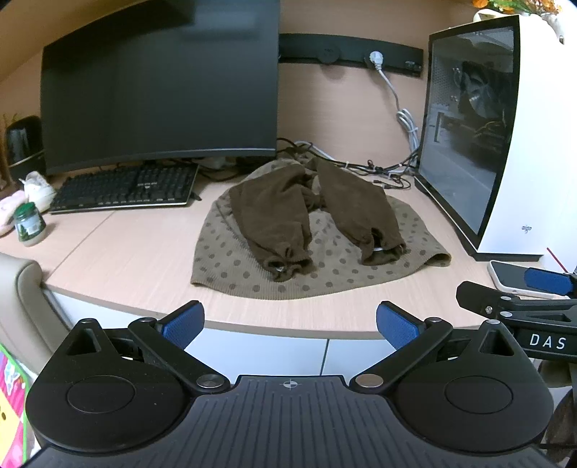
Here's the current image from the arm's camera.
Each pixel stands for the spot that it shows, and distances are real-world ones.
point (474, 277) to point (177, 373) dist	44 cm.
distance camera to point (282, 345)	30 cm.
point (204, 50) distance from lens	44 cm.
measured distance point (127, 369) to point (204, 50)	60 cm.
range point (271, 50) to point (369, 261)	44 cm.
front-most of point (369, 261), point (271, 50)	Point (369, 261).
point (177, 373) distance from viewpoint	7 cm.
